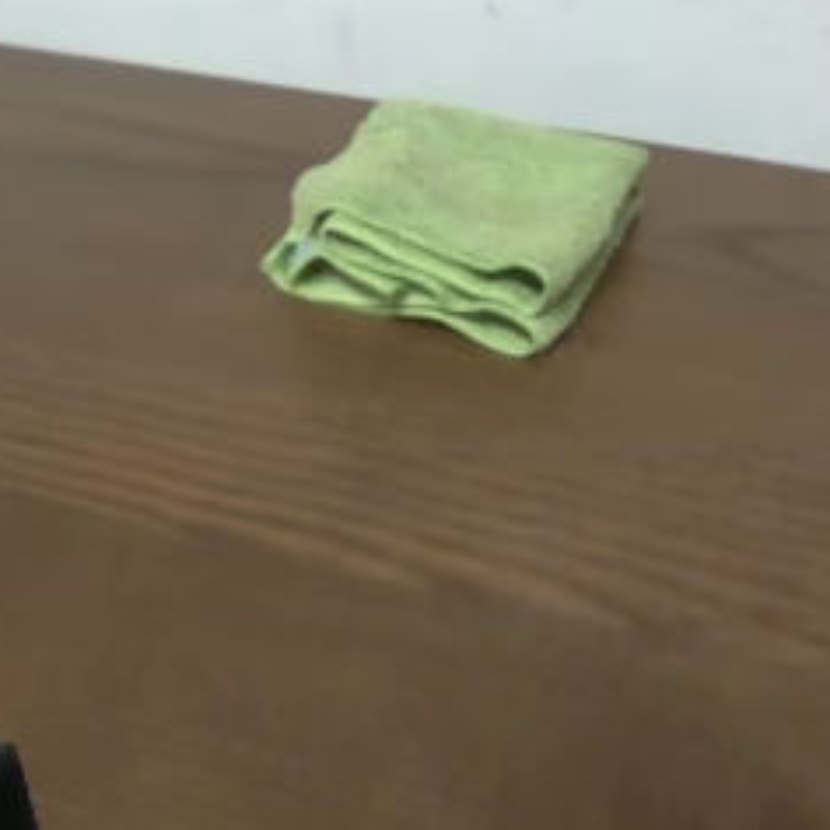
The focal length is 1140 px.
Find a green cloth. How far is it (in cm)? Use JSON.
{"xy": [471, 208], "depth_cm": 47.0}
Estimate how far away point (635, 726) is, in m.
0.300
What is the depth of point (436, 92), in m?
0.663
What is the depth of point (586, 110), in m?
0.650
